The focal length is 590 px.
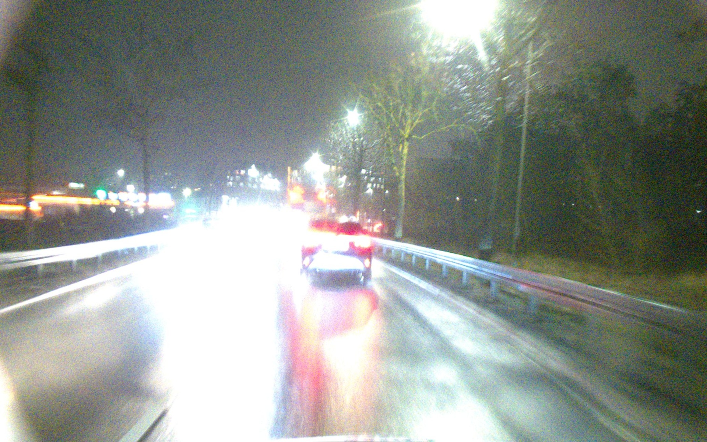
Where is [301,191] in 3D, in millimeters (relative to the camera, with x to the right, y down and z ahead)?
(-3243, -1408, 33564)

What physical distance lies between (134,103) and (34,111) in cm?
1168

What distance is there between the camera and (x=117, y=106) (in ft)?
79.1

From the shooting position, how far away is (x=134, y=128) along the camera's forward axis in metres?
25.1

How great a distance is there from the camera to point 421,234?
147 feet

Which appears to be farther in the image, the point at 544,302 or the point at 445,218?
the point at 445,218

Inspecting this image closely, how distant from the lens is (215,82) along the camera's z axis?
26.3 m

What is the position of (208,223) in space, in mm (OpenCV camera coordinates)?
(-5326, 211, 21084)

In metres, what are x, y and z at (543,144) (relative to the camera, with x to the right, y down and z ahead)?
(13.22, -4.97, 42.71)

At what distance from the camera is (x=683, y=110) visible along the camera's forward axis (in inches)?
1125

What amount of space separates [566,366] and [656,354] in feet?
4.03

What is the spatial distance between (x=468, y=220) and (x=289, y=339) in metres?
36.4

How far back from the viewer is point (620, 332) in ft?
25.8

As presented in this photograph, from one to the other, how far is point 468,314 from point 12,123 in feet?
35.5

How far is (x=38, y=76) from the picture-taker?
13512 millimetres

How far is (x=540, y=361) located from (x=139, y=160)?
2196 centimetres

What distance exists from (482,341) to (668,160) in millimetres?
26018

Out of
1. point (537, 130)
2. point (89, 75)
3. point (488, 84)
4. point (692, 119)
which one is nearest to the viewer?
point (488, 84)

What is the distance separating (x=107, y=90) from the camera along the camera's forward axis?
944 inches

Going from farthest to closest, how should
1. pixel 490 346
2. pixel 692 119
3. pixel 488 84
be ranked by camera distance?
pixel 692 119 > pixel 488 84 > pixel 490 346

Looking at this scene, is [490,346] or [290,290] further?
[290,290]

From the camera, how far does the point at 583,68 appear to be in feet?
41.4
